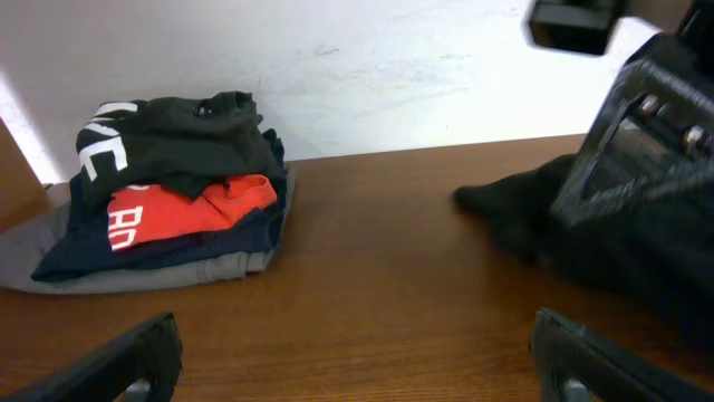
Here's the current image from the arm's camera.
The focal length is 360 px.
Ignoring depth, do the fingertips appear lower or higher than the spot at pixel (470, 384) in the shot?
Higher

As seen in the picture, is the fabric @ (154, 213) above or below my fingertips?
Above

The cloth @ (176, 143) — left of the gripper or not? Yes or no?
Yes

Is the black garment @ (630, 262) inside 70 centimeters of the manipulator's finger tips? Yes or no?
Yes

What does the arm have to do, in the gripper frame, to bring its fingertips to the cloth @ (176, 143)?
Left 19.0 centimeters / down 3.9 centimeters / forward 29.5 centimeters

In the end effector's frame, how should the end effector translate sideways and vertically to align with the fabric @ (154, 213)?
Left 20.2 centimeters / down 9.6 centimeters

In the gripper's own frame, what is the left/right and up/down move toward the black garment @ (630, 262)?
Right 24.4 centimeters / down 11.7 centimeters

